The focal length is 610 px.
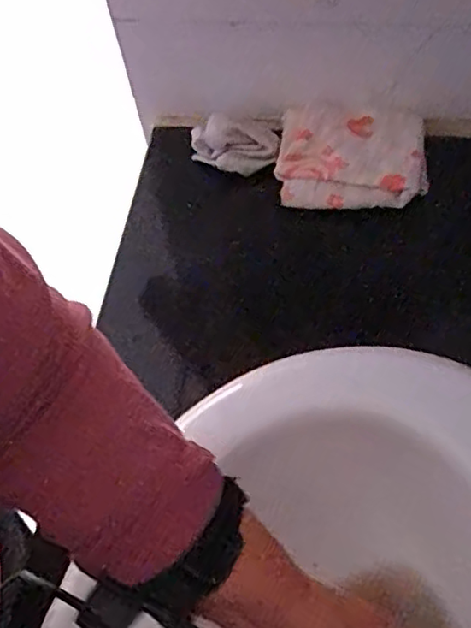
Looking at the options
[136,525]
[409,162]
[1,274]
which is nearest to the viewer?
[1,274]

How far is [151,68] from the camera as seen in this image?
65.6cm

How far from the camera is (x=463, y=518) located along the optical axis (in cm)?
46.1

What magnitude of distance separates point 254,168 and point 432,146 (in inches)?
8.17

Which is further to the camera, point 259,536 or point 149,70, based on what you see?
point 149,70

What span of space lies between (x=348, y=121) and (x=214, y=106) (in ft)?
0.486

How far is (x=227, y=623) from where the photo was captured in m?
0.387

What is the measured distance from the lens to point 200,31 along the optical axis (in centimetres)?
61.9

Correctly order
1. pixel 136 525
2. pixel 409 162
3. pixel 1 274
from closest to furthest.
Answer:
pixel 1 274 → pixel 136 525 → pixel 409 162

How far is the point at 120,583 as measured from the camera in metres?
0.353

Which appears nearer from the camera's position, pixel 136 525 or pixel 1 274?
pixel 1 274

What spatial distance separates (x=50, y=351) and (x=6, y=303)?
32 mm

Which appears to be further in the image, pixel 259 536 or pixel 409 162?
pixel 409 162

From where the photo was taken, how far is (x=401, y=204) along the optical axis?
1.968ft

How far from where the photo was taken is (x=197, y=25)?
61.5 centimetres

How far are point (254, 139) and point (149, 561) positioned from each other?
0.446m

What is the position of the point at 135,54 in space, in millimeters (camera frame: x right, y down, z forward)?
(-104, -274, 646)

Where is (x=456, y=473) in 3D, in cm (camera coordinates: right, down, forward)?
(17.0, 12.2, 46.3)

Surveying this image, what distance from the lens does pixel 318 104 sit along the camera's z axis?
664 millimetres

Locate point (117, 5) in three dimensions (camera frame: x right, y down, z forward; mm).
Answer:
(-115, -304, 604)

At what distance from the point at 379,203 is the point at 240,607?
1.297 ft

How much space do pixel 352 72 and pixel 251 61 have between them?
0.352 feet

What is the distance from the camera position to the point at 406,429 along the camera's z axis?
484mm
